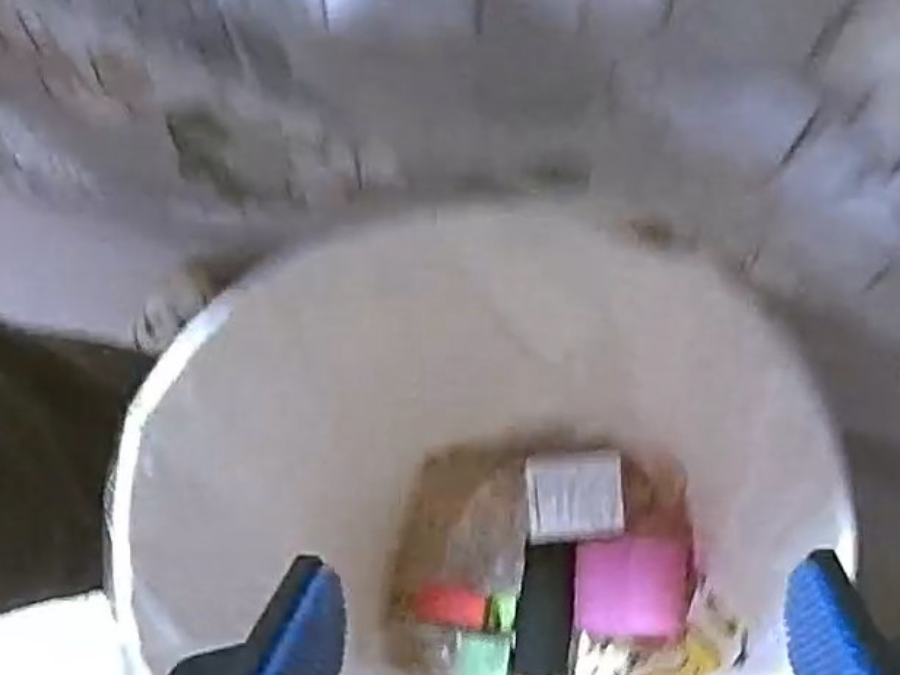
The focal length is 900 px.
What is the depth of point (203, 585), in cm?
31.4
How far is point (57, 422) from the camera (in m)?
0.39
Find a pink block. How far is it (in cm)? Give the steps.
Position in the image: (631, 590)
Opposite edges: (630, 637), (633, 536)
Span in pixels = sqrt((633 - 630)^2 + (637 - 536)^2) = 101 px
Physical span: about 5.7 cm
Depth = focal length * physical span / span in pixels = 900 * 5.7 / 101 = 50.8 cm
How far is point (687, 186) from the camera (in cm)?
16.2
